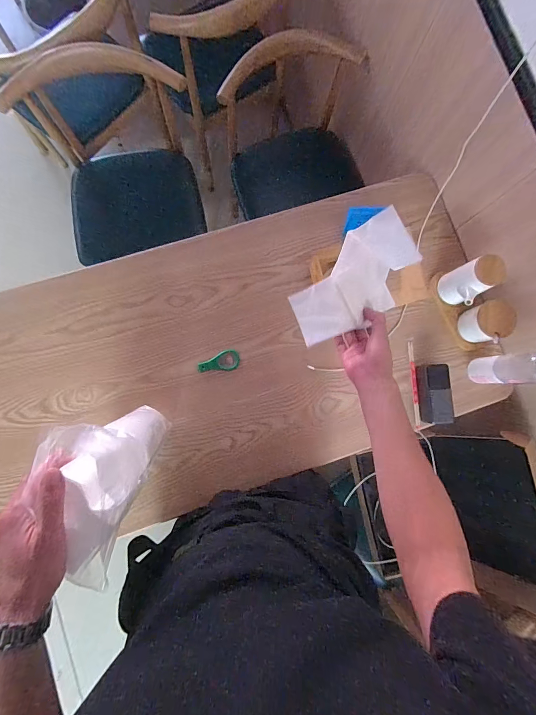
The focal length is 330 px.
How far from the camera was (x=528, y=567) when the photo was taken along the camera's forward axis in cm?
66.8

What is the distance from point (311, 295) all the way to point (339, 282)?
0.051 meters

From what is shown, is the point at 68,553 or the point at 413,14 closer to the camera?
the point at 68,553

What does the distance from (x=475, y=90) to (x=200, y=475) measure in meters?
0.875

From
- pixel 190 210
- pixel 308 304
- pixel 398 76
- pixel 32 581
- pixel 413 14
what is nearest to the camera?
pixel 32 581

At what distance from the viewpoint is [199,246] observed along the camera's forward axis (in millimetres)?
703

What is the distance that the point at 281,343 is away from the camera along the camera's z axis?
0.713 meters

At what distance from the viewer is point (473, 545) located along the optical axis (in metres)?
0.772

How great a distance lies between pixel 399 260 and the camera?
512mm

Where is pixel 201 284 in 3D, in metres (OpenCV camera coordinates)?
(-0.142, -0.156, 0.714)

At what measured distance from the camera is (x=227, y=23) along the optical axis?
2.666ft

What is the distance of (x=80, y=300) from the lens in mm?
670

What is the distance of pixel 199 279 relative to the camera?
0.712 m

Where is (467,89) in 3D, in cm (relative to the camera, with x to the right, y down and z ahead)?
(36.1, -48.4, 60.0)

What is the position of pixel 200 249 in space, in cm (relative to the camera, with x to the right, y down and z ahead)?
(-14.5, -23.0, 70.4)

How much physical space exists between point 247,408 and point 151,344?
24.1 centimetres

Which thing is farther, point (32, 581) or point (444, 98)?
point (444, 98)

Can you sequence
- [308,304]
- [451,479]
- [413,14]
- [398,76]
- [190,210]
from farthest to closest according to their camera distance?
[190,210] → [451,479] → [398,76] → [413,14] → [308,304]

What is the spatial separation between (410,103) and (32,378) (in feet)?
3.208

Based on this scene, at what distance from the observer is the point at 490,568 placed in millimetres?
736

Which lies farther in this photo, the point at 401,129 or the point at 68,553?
the point at 401,129

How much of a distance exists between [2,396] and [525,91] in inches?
42.25

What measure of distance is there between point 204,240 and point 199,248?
2.0 centimetres
